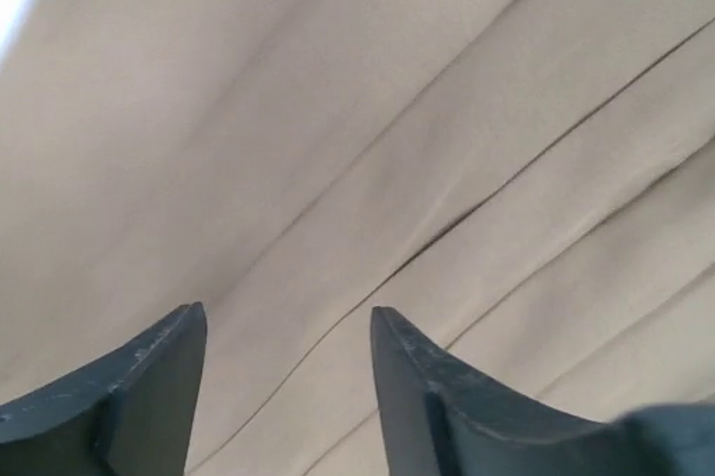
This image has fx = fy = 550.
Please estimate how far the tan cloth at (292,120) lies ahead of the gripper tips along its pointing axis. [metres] 0.081 metres more.
